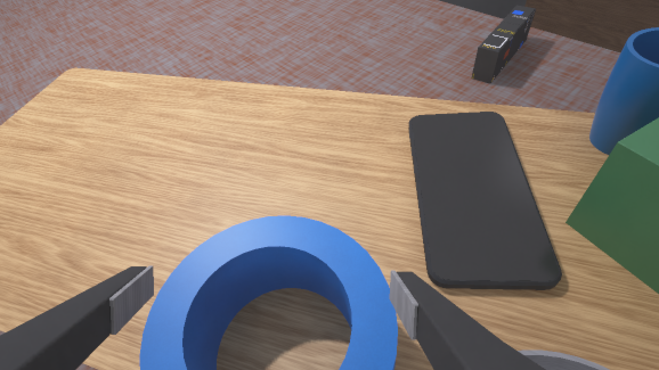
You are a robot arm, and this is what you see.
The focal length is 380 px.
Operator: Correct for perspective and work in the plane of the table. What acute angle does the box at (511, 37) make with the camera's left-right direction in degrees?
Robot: 52
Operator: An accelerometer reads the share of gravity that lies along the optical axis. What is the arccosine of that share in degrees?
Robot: 41
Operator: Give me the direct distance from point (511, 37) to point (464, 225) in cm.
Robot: 18.3
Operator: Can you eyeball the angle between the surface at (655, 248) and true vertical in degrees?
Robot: 0
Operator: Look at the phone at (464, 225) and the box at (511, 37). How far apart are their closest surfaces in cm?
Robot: 4.5
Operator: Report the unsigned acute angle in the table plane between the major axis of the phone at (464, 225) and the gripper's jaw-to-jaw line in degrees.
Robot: 86
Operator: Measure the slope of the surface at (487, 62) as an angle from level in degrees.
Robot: 90
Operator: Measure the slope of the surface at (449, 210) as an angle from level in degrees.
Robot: 0
